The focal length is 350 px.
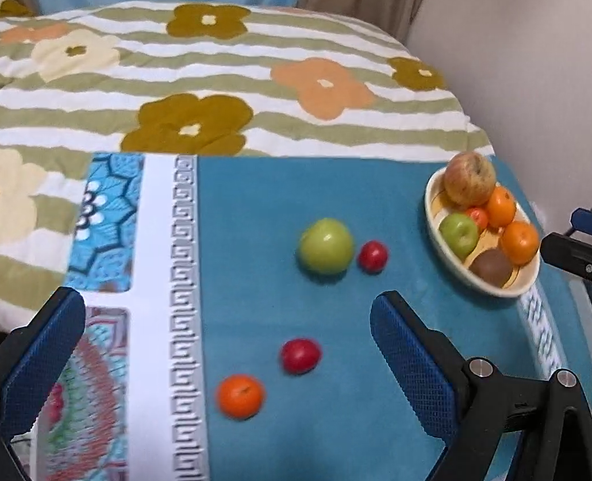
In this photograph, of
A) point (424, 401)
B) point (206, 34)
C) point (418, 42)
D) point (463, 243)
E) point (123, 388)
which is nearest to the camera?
point (424, 401)

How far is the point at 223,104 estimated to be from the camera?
0.737 meters

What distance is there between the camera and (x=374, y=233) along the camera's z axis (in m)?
0.403

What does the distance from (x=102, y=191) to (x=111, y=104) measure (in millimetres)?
470

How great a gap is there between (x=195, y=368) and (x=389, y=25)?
5.348 ft

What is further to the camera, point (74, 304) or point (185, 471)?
point (185, 471)

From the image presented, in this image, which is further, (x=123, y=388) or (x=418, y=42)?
(x=418, y=42)

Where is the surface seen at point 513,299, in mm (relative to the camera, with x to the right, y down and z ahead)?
(289, 85, 399)

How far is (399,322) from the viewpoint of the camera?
99 millimetres

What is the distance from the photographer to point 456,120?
0.898 meters

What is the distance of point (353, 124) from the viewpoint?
2.703 ft

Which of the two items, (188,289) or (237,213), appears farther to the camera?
(237,213)

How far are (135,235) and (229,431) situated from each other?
20.6 cm

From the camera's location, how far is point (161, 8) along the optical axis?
36.78 inches

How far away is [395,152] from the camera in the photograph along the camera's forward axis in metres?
0.796

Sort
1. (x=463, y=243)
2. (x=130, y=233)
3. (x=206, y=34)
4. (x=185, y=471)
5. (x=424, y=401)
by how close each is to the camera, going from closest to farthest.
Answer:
(x=424, y=401)
(x=185, y=471)
(x=130, y=233)
(x=463, y=243)
(x=206, y=34)

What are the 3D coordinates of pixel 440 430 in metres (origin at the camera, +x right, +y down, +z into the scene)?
(0.037, 0.047, 0.073)

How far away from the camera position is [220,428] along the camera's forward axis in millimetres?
253

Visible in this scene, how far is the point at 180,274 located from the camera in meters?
0.317

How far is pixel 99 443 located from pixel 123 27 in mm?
1104

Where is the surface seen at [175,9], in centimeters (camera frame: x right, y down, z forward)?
(-38.0, -77.0, 94.8)

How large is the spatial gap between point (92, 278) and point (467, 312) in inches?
15.64

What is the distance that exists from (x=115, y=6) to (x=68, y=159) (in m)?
0.734
